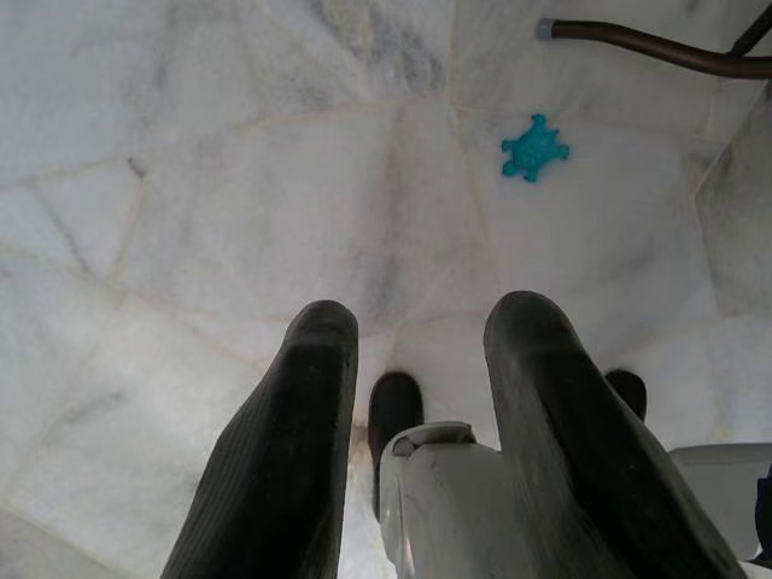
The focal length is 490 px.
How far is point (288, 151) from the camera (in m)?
0.637
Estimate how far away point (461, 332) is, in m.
0.631
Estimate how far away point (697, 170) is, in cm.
64.8
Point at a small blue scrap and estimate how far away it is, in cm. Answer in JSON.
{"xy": [537, 147], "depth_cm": 63.5}
